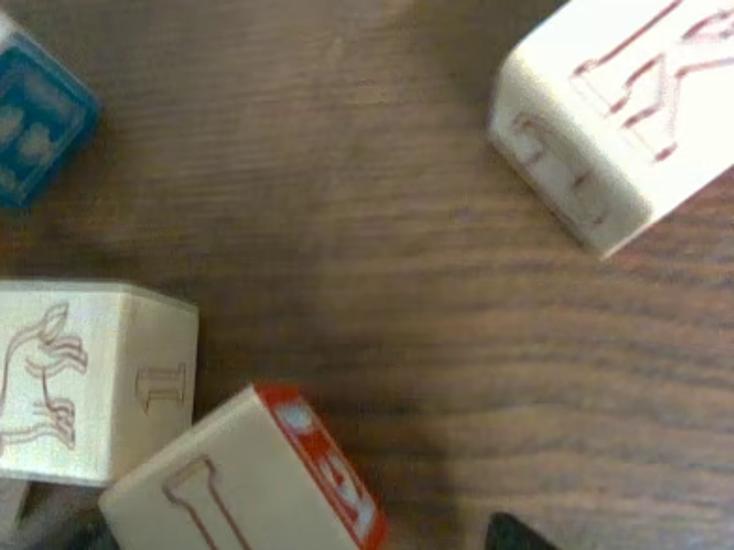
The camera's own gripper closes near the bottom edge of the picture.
- How far forward until the jaws are level with the beige block located at (663, 76)? Report lengths in mm.
= 15
- Is the robot's tool lined up with the beige block located at (663, 76), allowing 50 millimeters of error?
= No.
- vertical offset, wrist-cam image, gripper line to the pale block located at (246, 519)
Report lengths in mm. Use signs: + is up.
= +9
